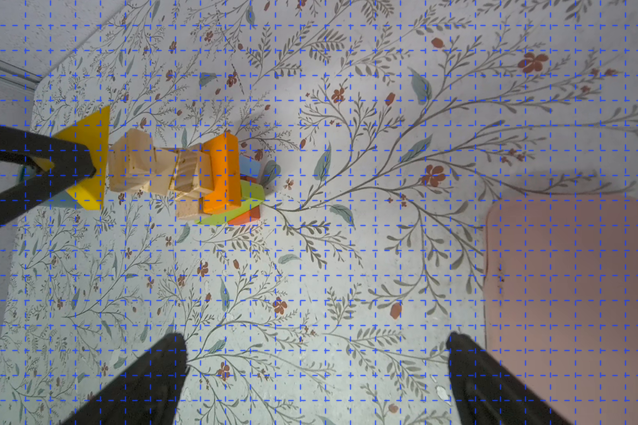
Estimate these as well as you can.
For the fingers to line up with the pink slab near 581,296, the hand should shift 12.5 cm right.
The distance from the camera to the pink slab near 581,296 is 12.8 cm.
